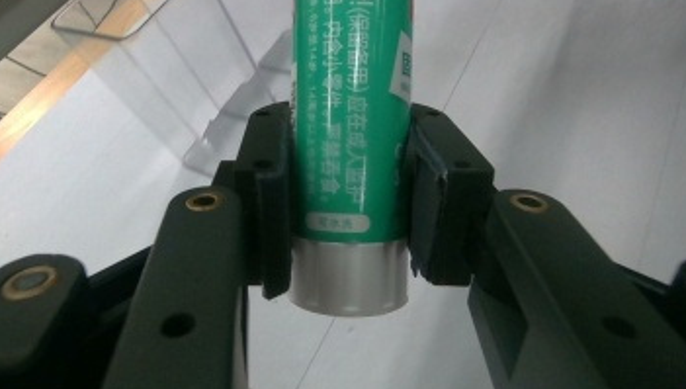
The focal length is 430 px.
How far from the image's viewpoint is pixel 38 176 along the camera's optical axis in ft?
0.912

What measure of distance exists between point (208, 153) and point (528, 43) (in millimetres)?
176

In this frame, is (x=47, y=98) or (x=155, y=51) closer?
(x=155, y=51)

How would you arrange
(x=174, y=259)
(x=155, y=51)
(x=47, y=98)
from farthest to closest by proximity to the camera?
(x=47, y=98), (x=155, y=51), (x=174, y=259)

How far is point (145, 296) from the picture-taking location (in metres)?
0.054

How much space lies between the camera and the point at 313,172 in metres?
0.089

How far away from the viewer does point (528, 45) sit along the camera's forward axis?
0.226 meters

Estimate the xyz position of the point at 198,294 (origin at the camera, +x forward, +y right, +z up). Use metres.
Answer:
(0.056, -0.019, -0.013)

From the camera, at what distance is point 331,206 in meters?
0.091

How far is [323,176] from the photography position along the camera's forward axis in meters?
0.089

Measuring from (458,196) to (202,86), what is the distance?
13.3cm

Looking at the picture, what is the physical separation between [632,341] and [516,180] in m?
0.142

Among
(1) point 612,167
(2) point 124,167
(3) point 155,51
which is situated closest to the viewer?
(3) point 155,51

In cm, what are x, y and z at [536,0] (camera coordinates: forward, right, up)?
(24.4, 10.9, 11.0)

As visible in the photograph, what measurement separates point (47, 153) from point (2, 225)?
58 mm

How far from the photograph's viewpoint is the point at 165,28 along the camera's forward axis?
0.150m

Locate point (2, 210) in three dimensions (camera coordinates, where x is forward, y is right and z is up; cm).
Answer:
(26.9, -22.9, -1.1)

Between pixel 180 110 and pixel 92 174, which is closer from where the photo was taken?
pixel 180 110

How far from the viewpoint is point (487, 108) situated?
0.693 ft

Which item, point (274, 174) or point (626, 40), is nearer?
point (274, 174)

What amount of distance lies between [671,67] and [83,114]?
35.8 centimetres

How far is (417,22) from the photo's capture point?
0.856 feet

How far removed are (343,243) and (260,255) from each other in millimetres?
19
